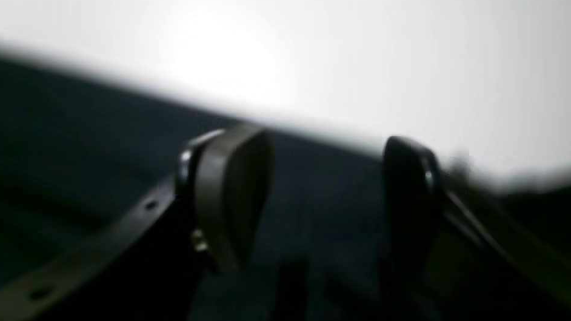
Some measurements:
Of the two, point (340, 25) and point (467, 268), the one nearest the camera is point (467, 268).
Comparing point (395, 83) with point (127, 17), the nearer to the camera is point (395, 83).
The distance between the camera and point (108, 240) comes out to 7.1 cm.
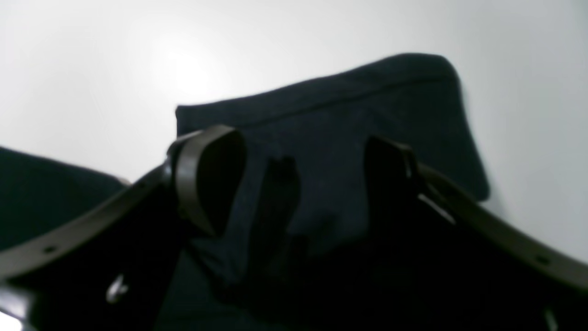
Of the two, point (121, 58) and point (530, 94), the one nearest the camera is point (530, 94).
Comparing point (203, 15) with point (548, 72), the nearer to the camera is point (548, 72).
The distance between the camera and point (197, 304) comes out to 15.8 cm.
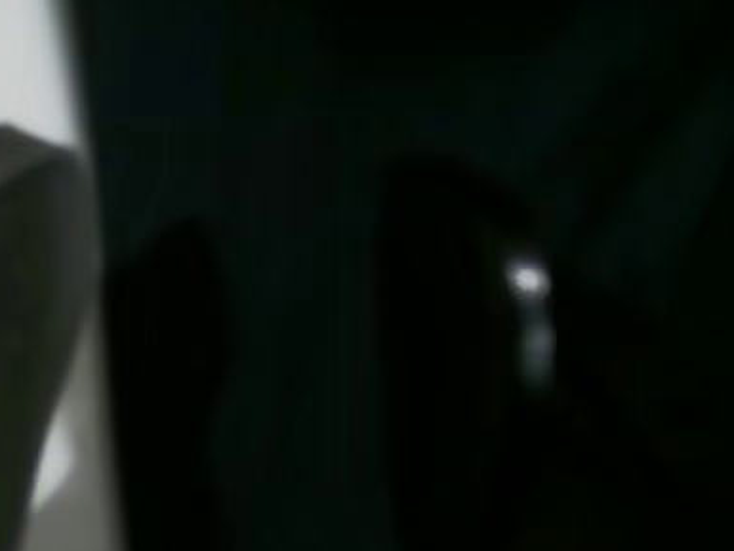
Comparing point (88, 447) with point (441, 81), the nearer to the camera is point (88, 447).
The distance between the camera and point (277, 275) comes out to 14.9 cm.
